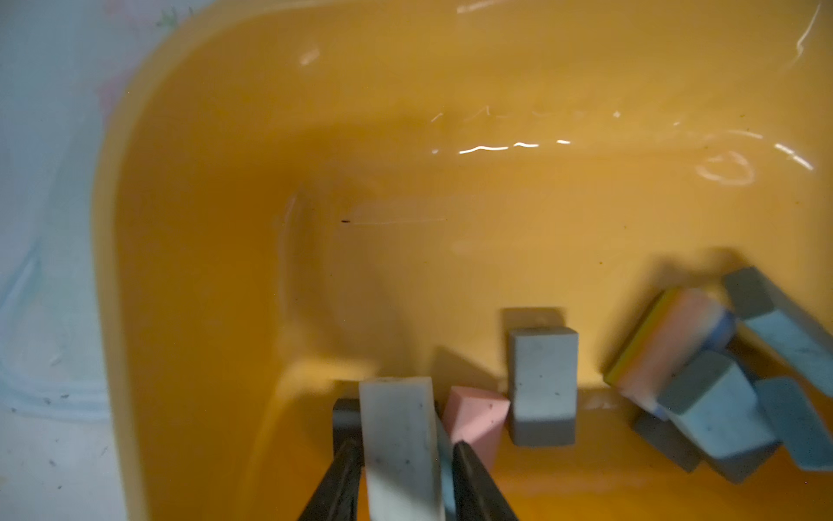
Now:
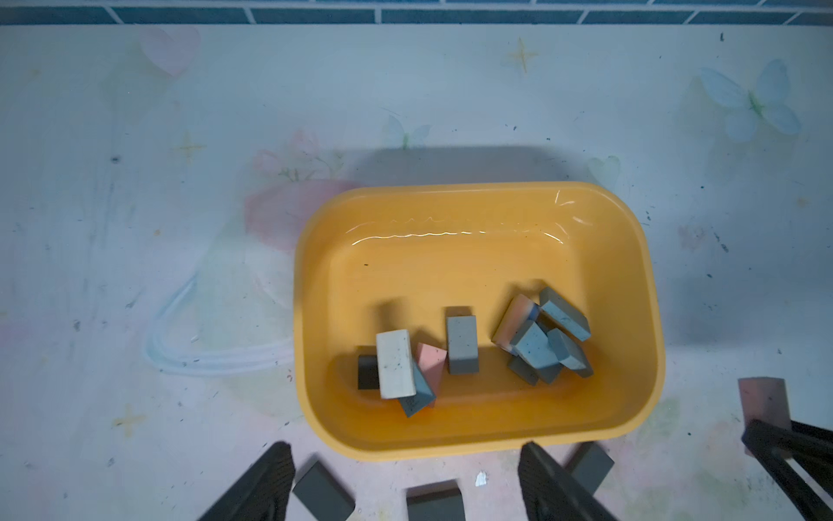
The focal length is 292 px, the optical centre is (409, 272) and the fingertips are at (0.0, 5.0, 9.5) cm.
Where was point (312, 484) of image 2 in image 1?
out of view
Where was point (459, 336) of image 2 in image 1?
[539, 375]
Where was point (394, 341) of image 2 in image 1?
[399, 409]
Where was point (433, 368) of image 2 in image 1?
[481, 438]
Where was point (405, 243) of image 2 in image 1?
[429, 171]
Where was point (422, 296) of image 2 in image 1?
[462, 287]
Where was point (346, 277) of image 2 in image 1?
[306, 248]
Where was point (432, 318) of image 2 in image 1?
[482, 334]
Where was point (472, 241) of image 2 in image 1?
[578, 163]
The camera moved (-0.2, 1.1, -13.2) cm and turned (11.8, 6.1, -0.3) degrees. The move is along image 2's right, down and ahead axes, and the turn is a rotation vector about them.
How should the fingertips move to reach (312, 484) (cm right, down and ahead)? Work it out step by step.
Same point in image 1: out of view, so can't triangulate
Estimated depth ≈ 22.4 cm
Right of the camera ≈ -7.4 cm
Down from the camera ≈ 15.2 cm
From the fingertips = (right, down, depth) − fingertips = (-7.4, 15.2, 22.4) − (0.0, 5.0, 9.5) = (-7.4, 10.2, 12.9) cm
If I closed now, would that point be between the fingertips? no
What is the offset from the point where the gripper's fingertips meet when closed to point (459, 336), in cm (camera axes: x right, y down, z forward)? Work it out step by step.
Same point in image 1: (539, 375)
Lens distortion: small
Corrected for the turn = (539, 375) rotated by (-11.8, -6.1, 0.3) degrees = (513, 443)
Disparity in y = 443 − 336 = 107 px
Pixels from centre = 443 − 272 = 171 px
Depth = (focal length × move down − pixels from centre × move ahead) / disparity = (292 × 1.1 − 171 × (-13.2)) / 107 = (321.2 − (-2257.2)) / 107 = 2578.4 / 107 = 24.1 cm
Right of the camera ≈ 4.1 cm
Down from the camera ≈ 4.9 cm
From the fingertips = (right, down, depth) − fingertips = (4.1, 4.9, 24.1) − (0.0, 5.0, 9.5) = (4.1, -0.1, 14.6) cm
If I closed now, would that point be between the fingertips? no
